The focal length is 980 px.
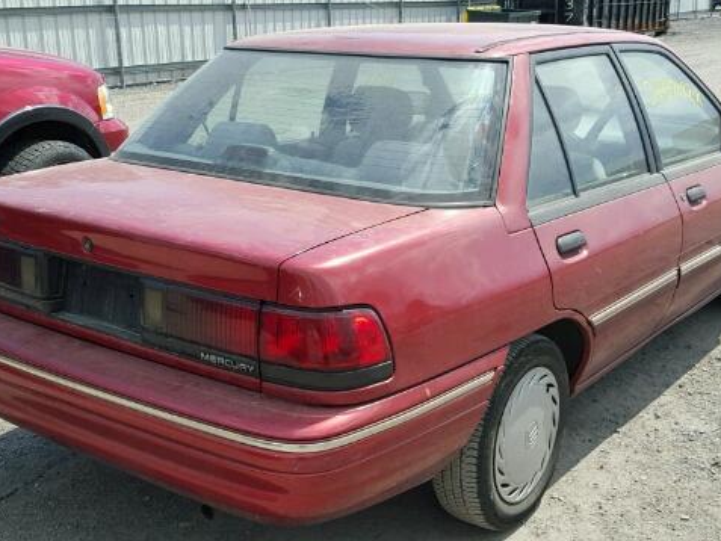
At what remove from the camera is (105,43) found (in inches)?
661

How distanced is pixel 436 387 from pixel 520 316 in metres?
0.45

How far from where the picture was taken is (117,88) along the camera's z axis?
55.6 ft

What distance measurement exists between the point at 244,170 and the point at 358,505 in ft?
4.14

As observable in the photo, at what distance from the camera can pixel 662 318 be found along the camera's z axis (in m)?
4.13

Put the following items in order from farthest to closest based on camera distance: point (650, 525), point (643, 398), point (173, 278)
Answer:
point (643, 398) → point (650, 525) → point (173, 278)

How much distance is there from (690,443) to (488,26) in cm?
186

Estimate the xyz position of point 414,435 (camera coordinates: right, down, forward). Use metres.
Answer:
(0.15, 0.46, 2.69)

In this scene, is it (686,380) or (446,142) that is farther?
(686,380)

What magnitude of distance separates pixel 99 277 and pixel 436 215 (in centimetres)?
103

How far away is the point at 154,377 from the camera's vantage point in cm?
274

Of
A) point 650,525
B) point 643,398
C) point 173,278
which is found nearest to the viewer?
point 173,278

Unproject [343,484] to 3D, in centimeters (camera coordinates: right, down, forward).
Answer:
(-4, 56, 254)

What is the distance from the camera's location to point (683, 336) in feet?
17.0

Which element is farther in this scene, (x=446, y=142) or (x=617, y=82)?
(x=617, y=82)

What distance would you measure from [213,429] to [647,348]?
10.1ft

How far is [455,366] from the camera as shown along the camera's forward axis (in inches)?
111

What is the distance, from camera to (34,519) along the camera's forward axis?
3332mm

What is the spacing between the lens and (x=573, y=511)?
3452 mm

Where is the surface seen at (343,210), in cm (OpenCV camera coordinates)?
(-5, -18, 291)

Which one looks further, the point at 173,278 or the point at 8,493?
the point at 8,493

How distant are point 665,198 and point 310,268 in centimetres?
196

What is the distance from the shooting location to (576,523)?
3374 millimetres
